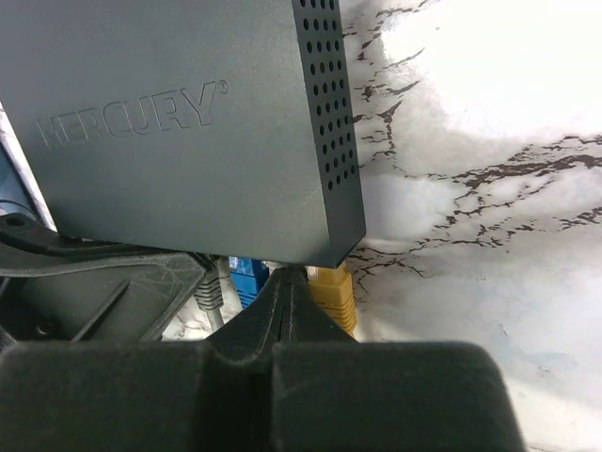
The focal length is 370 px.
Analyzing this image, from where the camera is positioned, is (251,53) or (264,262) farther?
(264,262)

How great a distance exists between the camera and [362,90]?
0.106m

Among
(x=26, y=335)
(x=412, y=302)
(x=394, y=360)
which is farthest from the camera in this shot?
(x=26, y=335)

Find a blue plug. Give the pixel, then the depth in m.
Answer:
(246, 278), 0.140 m

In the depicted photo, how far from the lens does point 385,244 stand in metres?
0.123

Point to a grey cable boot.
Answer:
[209, 292]

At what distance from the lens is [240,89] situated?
0.315 ft

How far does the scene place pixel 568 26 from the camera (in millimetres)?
76

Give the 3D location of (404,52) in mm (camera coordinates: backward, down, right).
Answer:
(-95, -46, 26)

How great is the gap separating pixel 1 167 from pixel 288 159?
286 millimetres

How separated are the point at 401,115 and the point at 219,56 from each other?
0.051m

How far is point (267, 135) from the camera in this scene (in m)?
0.098

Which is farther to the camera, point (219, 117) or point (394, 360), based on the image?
point (219, 117)

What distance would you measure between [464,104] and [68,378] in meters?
0.097

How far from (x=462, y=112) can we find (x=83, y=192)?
147mm

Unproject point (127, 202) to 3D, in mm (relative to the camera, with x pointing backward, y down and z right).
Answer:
(-142, -10, -68)

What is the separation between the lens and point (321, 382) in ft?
0.103

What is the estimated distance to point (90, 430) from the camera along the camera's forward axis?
0.029 meters

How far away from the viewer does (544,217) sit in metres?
0.093

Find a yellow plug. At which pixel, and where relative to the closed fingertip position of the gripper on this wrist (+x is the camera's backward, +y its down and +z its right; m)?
[334, 292], offset (0.024, 0.002, 0.016)
